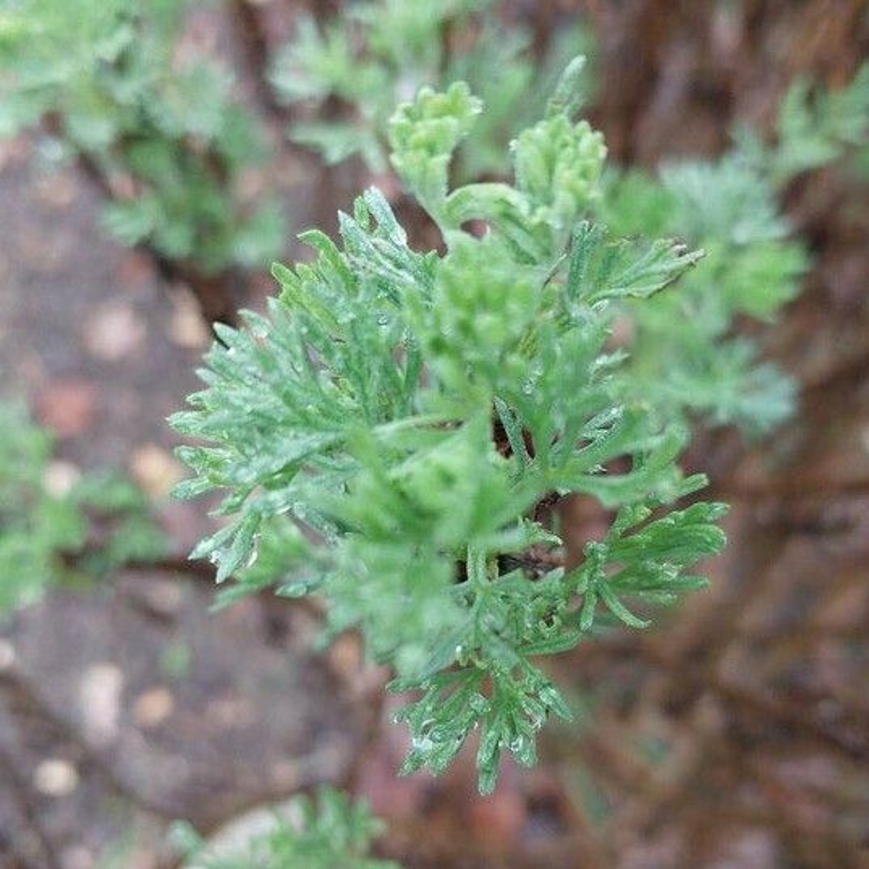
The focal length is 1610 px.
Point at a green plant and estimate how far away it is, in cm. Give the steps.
Location: (452, 432)
Endpoints: (439, 769), (465, 89)
Apparent size = √((465 − 439)² + (769 − 89)²) = 680 px
True size ≈ 9.0 cm
Distance = focal length × true size ÷ apparent size = 1610 × 9.0 ÷ 680 = 21.3 cm
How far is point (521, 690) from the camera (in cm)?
21.9
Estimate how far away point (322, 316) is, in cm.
21.5
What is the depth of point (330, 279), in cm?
21.3
